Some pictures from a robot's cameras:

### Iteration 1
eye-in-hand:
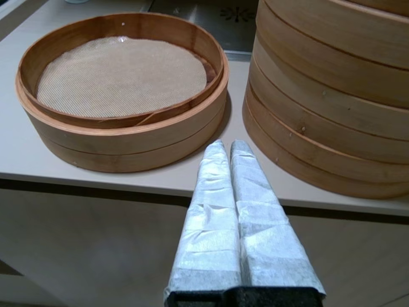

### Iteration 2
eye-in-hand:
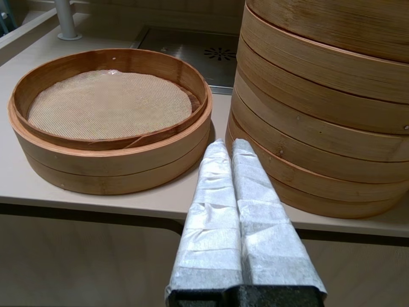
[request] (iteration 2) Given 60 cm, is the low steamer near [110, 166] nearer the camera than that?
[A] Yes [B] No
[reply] A
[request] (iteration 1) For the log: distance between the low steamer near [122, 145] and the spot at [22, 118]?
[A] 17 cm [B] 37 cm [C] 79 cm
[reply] A

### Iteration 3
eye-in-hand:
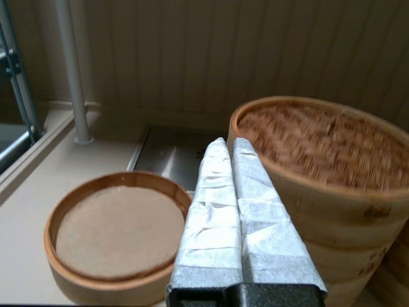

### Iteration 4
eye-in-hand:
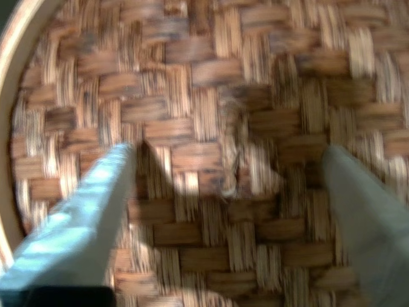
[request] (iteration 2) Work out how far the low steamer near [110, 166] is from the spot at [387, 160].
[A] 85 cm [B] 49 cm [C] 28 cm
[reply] C
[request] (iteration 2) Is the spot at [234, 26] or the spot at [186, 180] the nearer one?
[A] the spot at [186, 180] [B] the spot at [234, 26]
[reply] A
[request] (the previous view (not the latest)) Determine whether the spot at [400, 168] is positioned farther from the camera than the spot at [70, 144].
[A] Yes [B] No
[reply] B
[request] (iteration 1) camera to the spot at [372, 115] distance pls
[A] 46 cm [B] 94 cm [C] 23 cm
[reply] C
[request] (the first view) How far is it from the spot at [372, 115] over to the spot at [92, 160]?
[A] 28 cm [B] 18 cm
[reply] A
